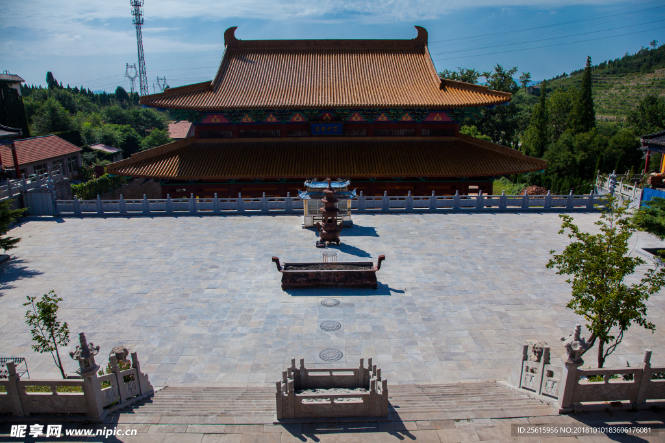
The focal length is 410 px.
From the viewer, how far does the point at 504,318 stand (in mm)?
11625

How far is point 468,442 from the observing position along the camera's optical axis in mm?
6730

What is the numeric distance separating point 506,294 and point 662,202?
7.42 metres

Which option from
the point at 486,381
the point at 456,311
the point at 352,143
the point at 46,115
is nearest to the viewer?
the point at 486,381

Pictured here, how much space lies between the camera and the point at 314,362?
9.55 m

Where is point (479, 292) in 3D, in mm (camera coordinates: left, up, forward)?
(-4718, -2271, 13289)

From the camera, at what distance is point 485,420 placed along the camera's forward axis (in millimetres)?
7242

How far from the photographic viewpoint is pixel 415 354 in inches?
393

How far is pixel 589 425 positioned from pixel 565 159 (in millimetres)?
34027

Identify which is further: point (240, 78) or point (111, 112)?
point (111, 112)

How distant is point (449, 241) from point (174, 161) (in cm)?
1591

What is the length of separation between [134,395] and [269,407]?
9.02 feet

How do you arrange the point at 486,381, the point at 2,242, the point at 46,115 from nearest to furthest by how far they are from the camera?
1. the point at 486,381
2. the point at 2,242
3. the point at 46,115

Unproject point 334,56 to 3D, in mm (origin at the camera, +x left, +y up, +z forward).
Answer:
(-111, 11310, 28406)

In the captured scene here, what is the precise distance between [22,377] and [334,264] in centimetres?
870

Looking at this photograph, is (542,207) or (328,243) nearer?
(328,243)

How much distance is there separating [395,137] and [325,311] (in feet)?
52.3

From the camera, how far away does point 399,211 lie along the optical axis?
74.5ft

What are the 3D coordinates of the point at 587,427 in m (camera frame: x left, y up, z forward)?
(-4.37, -3.54, 7.11)

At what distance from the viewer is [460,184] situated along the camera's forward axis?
24562mm

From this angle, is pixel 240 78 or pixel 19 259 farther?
pixel 240 78

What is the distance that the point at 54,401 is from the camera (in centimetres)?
729

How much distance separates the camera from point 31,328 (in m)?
11.2
